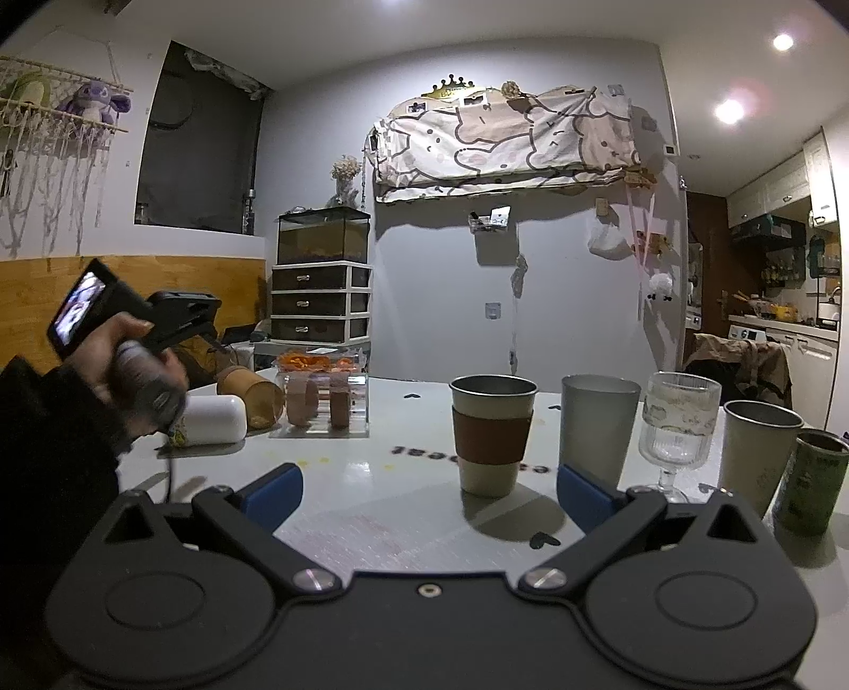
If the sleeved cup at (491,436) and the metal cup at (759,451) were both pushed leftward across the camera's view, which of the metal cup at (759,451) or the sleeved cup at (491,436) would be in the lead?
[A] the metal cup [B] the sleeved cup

B

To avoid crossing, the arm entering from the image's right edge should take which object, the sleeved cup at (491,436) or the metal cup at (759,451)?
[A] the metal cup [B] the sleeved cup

A

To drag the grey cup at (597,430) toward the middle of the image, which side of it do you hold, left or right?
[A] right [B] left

B

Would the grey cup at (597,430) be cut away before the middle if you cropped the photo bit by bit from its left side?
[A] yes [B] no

B

